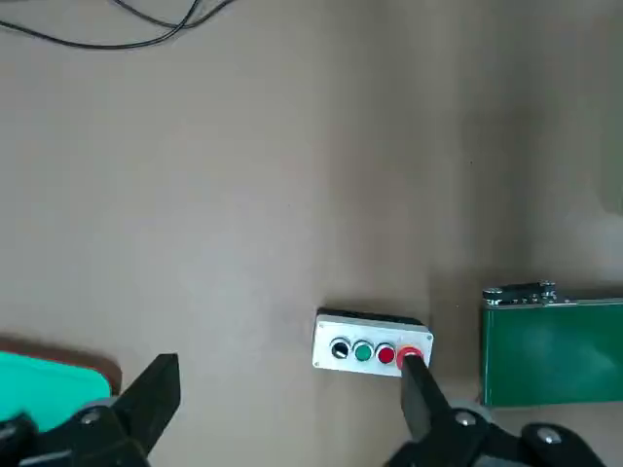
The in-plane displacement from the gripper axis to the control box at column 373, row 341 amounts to 8.9 centimeters to the right and 14.7 centimeters down.
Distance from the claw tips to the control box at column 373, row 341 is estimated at 41.2 centimeters.
